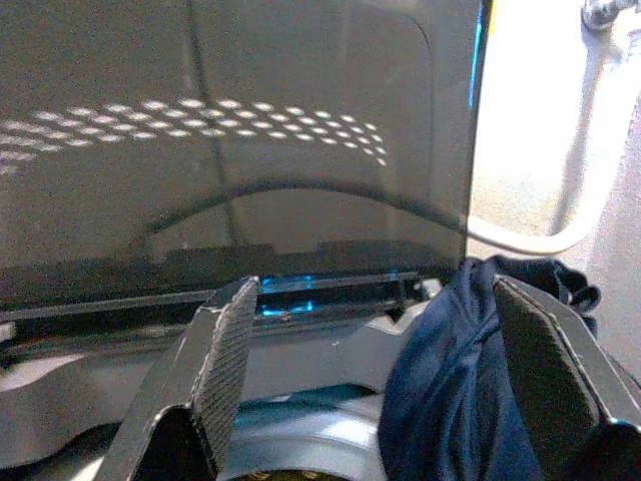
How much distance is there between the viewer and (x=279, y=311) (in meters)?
0.346

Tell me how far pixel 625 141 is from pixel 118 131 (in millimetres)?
654

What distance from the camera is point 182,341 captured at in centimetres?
8.0

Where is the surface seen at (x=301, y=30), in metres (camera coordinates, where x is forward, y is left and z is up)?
(0.283, 0.015, 0.145)

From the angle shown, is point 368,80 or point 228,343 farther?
point 368,80

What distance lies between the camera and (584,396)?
67 mm

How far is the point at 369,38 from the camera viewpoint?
11.71 inches

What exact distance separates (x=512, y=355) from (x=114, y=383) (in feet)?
1.011

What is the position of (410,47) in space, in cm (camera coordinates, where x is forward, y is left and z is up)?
(30.6, -6.5, 14.4)

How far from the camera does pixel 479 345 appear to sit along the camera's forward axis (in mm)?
297

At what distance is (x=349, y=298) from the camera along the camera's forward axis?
0.365 metres

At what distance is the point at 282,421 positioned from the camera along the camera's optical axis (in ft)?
1.306

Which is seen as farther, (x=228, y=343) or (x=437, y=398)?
(x=437, y=398)

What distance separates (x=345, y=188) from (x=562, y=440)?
27.6 centimetres

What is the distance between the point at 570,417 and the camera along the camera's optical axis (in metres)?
0.071

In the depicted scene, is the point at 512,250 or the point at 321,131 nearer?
the point at 321,131

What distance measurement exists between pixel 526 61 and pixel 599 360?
56.4 centimetres

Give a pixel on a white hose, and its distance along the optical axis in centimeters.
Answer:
(562, 234), 42.6 centimeters
